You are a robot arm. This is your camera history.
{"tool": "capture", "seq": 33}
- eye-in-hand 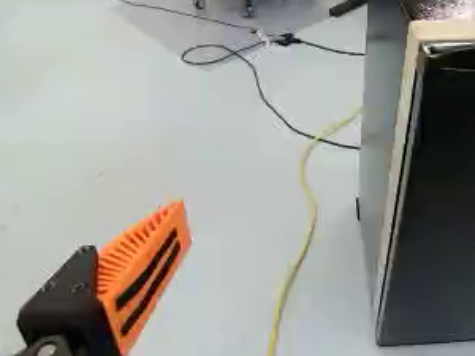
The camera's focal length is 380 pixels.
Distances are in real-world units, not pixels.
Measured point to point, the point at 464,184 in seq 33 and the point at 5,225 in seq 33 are 1.386 m apart.
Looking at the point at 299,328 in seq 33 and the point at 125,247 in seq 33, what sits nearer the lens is the point at 125,247 in seq 33.
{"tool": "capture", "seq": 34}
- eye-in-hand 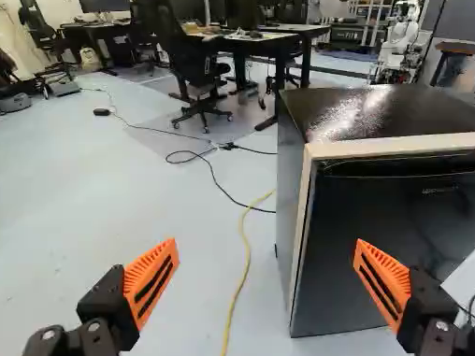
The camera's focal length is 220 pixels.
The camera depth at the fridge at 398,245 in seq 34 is 0.458 m.
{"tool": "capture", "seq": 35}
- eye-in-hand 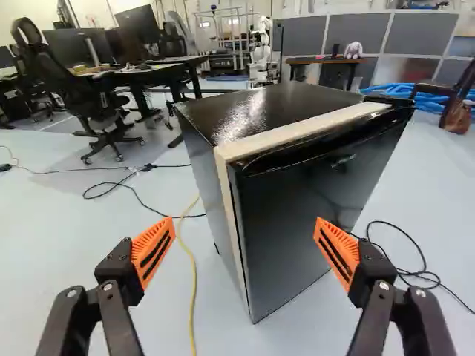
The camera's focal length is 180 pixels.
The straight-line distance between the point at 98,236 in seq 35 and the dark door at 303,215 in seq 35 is 1.327 m.
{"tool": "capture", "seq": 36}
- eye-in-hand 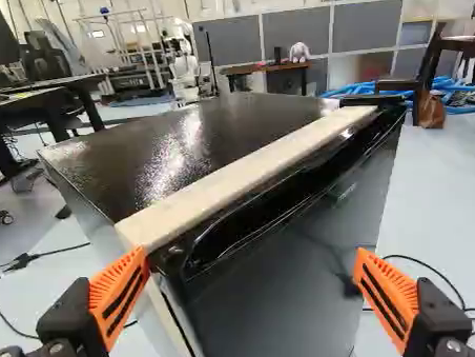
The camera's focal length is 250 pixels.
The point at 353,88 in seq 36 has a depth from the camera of 3.376 m.
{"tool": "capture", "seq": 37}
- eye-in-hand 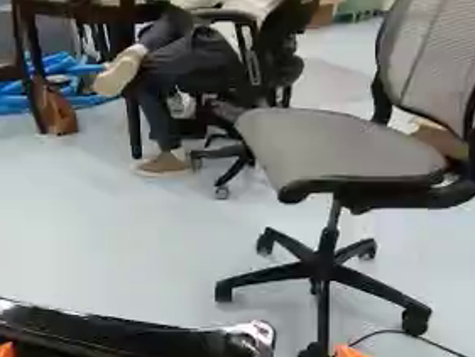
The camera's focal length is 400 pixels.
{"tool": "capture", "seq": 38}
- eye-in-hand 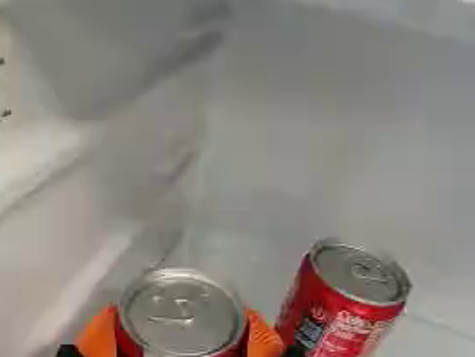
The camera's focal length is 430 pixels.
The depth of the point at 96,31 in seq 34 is 4.585 m.
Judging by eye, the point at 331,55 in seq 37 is 5.345 m from the camera.
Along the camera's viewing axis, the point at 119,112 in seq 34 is 3.059 m out.
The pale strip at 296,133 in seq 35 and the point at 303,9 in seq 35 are 3.847 m apart.
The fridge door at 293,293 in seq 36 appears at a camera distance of 0.298 m.
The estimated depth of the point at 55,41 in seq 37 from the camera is 3.854 m.
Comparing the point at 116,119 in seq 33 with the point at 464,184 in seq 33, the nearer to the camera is the point at 464,184 in seq 33.
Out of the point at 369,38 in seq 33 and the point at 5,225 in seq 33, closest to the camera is the point at 369,38 in seq 33.
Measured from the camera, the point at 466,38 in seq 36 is 2.174 m away.
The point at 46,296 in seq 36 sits 1.186 m from the camera.
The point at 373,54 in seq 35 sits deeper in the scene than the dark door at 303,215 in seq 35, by 2.279 m.
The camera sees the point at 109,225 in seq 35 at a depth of 1.201 m.
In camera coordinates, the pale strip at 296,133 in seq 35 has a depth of 0.319 m.
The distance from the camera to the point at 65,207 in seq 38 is 0.169 m.
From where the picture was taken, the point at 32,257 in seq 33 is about 1.306 m away.
